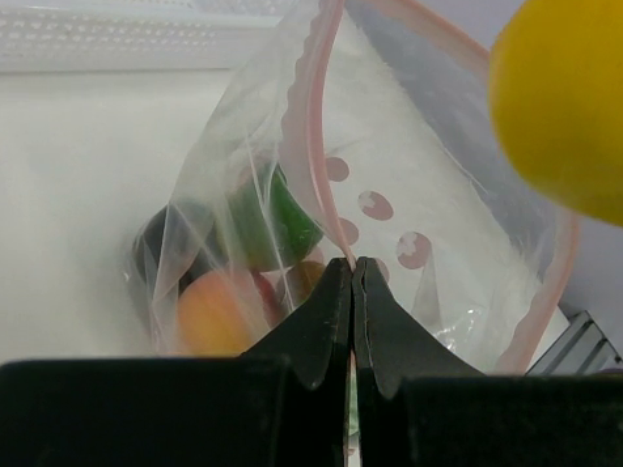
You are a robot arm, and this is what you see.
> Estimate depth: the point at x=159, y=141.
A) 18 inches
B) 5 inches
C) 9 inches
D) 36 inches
A) 18 inches
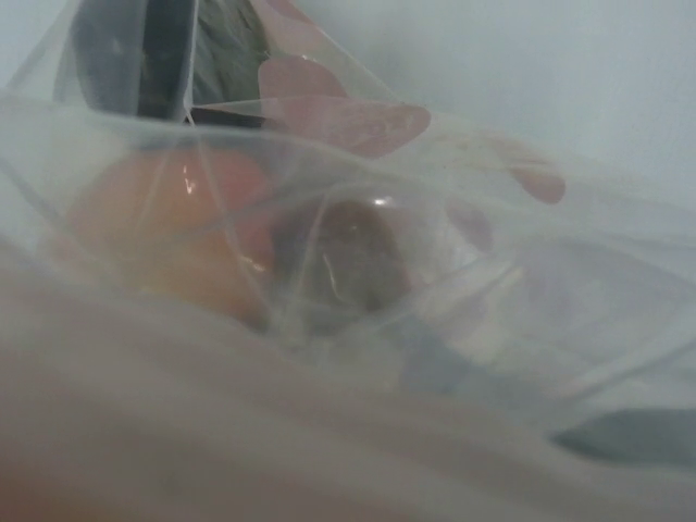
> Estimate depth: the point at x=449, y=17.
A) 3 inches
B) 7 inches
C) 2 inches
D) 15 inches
B) 7 inches
